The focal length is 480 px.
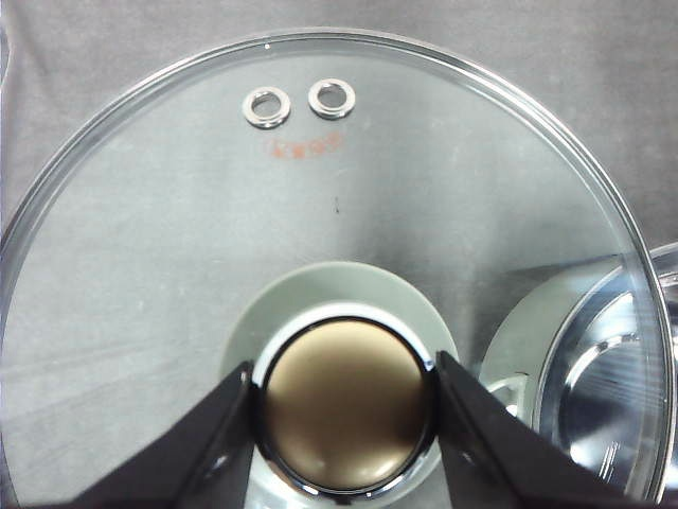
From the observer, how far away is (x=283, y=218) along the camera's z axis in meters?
0.442

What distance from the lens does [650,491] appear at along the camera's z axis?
0.161 m

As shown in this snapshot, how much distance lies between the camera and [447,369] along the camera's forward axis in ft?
0.374

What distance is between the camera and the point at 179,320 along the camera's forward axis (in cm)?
42.2

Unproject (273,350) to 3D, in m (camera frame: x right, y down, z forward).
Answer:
(-0.019, 0.023, 0.113)

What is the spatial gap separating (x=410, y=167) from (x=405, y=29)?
0.469 ft

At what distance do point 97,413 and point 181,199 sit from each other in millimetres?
197

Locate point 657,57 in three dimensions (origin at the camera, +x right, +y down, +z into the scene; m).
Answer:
(0.296, -0.191, 0.468)

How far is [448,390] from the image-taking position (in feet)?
0.343

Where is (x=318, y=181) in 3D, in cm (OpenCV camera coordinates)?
(-3.2, -6.7, 44.9)

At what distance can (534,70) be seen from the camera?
0.469 meters

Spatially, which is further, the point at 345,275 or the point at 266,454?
the point at 345,275

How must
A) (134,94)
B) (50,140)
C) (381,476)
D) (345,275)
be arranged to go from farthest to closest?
1. (50,140)
2. (134,94)
3. (345,275)
4. (381,476)

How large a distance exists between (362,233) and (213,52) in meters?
0.281

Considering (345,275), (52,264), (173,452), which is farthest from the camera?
(52,264)

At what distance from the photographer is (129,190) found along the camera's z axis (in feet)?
1.495

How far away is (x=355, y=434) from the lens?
4.31 inches

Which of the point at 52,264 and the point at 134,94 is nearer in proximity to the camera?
the point at 134,94

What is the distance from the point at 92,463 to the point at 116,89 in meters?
0.342

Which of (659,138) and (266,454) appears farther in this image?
(659,138)

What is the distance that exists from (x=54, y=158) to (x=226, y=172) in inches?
11.66

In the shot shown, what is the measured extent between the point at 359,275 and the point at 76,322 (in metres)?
0.382

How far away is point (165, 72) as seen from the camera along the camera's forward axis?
0.167 meters
